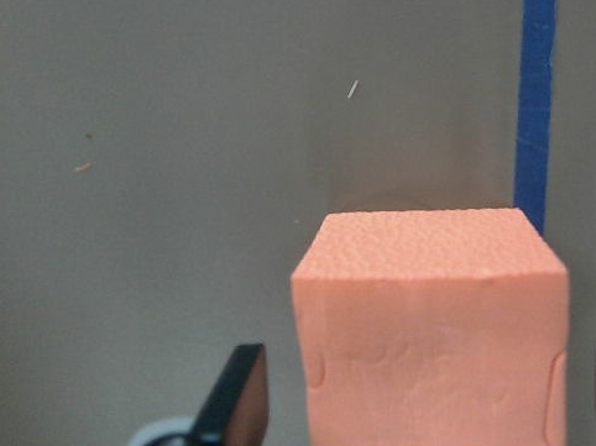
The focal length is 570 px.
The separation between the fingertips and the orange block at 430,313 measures 2 in.
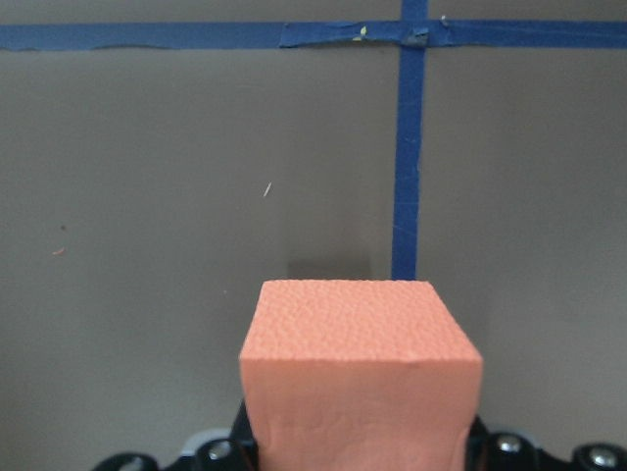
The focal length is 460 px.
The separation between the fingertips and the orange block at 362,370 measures 2 in.
